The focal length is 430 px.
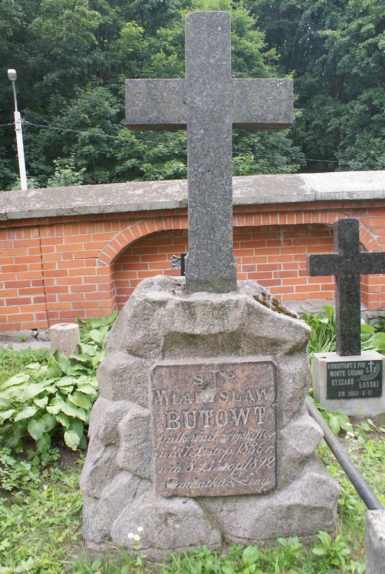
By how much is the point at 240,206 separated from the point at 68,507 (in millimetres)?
3170

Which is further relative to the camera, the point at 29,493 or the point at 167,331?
the point at 29,493

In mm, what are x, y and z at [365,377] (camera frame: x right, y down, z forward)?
(1368, 718, 3412)

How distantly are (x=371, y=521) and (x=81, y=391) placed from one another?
2.07m

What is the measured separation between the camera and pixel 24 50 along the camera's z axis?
1634 cm

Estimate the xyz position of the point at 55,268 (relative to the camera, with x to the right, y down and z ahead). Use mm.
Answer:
(-1429, -191, 4500)

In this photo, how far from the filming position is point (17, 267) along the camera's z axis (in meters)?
4.48

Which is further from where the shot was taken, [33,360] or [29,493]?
[33,360]

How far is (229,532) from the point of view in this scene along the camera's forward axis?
204cm

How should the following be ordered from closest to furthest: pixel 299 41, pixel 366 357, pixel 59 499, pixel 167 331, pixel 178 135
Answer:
pixel 167 331
pixel 59 499
pixel 366 357
pixel 178 135
pixel 299 41

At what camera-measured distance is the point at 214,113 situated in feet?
6.71

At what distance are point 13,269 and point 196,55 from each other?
3231 mm

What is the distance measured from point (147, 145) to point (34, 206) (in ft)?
36.9

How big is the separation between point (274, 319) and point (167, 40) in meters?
18.7

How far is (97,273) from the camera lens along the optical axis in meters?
4.52

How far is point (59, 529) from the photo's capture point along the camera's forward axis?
219 centimetres

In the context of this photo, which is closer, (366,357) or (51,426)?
(51,426)

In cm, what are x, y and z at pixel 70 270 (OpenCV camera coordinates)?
(-127, -18, 450)

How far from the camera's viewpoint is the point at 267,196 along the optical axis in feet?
14.4

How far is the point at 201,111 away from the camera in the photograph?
204 cm

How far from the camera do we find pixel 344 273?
3465mm

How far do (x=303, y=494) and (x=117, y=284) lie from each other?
129 inches

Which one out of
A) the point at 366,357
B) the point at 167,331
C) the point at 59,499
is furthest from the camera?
the point at 366,357
